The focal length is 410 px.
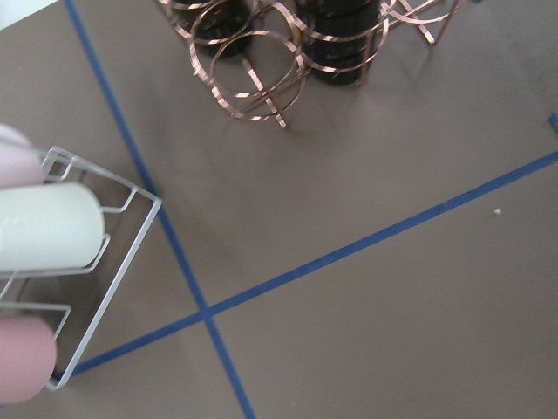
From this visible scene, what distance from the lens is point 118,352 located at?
0.42m

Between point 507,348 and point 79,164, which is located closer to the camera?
point 507,348

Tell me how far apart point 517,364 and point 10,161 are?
48.6cm

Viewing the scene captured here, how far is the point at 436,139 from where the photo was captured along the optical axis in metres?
0.41

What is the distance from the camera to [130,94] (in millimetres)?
447

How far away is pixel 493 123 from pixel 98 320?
452 millimetres

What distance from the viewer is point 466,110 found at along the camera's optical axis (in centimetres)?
40.8

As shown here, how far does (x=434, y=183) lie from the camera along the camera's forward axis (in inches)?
15.94

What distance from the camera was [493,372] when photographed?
0.38m

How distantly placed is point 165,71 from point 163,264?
0.21 meters

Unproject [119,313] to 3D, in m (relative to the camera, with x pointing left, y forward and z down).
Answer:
(0.168, 0.426, 0.107)

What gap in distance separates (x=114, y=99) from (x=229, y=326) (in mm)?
276

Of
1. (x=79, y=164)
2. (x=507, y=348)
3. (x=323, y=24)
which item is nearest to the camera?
(x=323, y=24)

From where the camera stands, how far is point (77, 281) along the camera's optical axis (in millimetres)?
431

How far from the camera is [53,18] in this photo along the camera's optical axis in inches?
18.33

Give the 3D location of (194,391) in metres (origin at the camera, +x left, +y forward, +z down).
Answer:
(0.086, 0.410, 0.182)

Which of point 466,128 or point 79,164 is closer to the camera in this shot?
point 466,128

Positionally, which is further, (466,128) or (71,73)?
(71,73)

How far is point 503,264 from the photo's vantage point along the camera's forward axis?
15.41 inches

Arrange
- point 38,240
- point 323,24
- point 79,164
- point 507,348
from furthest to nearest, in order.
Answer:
point 79,164
point 507,348
point 323,24
point 38,240

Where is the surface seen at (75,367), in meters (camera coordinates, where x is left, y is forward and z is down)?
(0.214, 0.425, 0.164)

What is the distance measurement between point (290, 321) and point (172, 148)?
0.723 ft

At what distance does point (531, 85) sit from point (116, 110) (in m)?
0.43
